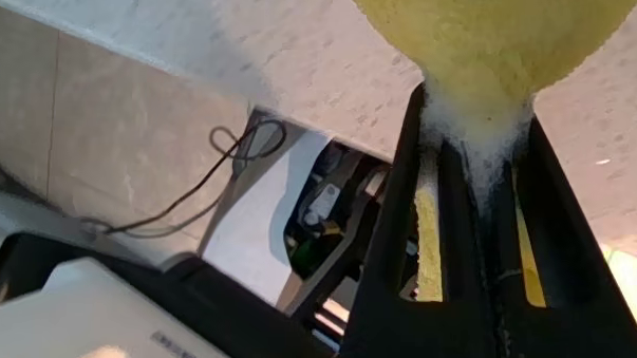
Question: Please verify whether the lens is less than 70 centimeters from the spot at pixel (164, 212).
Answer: No

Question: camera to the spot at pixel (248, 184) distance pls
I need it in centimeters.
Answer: The depth is 116.5 centimeters.

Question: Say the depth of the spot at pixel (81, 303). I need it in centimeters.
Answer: About 40.9 centimeters.

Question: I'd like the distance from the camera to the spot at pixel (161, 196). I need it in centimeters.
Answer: The camera is 159.9 centimeters from the spot at pixel (161, 196).

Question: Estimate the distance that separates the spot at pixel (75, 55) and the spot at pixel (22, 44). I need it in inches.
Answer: Straight line: 6.2 inches.

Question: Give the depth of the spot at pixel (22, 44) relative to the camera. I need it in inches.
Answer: Roughly 65.5 inches from the viewpoint.

